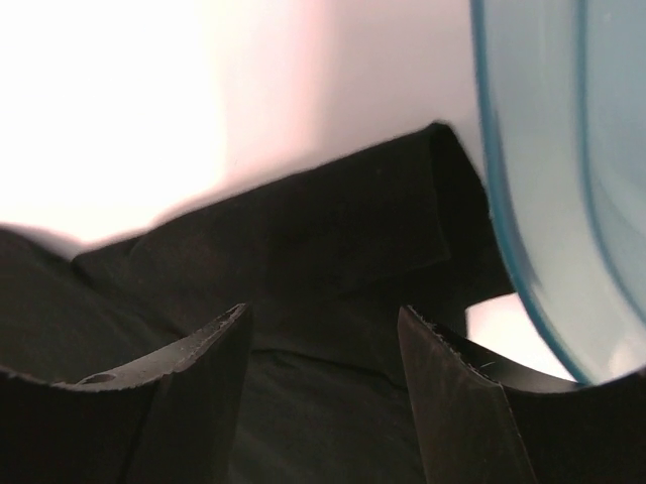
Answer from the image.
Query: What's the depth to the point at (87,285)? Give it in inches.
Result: Approximately 9.5 in.
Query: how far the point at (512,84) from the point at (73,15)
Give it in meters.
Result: Approximately 0.201 m.
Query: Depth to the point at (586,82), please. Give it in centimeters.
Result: Approximately 12.7 cm.
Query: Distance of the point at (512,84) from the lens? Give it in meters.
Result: Approximately 0.135 m.
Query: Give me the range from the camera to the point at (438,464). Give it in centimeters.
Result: Approximately 9.8 cm.
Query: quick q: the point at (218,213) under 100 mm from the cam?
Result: No.
